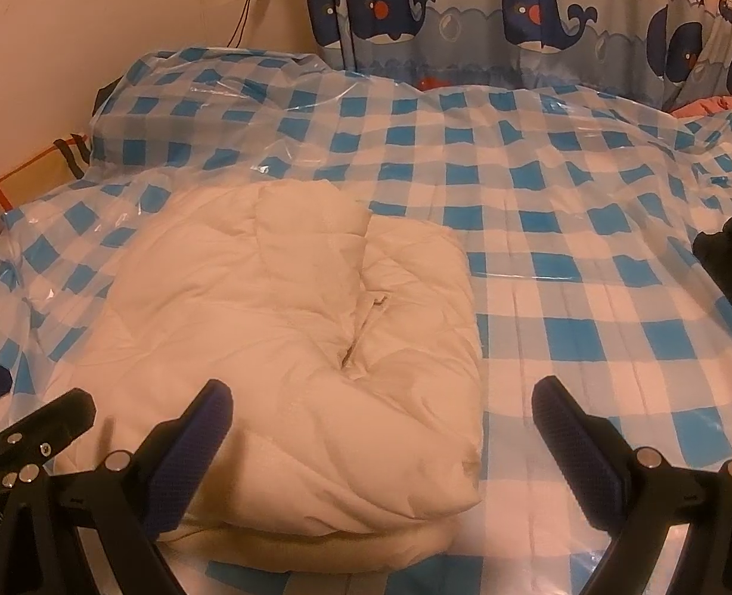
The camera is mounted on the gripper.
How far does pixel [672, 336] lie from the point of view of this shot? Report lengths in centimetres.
27.9 centimeters
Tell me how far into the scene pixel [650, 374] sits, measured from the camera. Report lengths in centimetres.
25.0 centimeters
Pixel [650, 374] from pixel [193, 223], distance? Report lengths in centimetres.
39.7 centimeters
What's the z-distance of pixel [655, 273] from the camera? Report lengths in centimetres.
35.5 centimeters
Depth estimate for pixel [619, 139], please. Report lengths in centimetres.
53.8 centimeters
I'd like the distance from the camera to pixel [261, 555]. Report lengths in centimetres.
16.7 centimeters
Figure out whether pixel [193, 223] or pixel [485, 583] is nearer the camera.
pixel [485, 583]
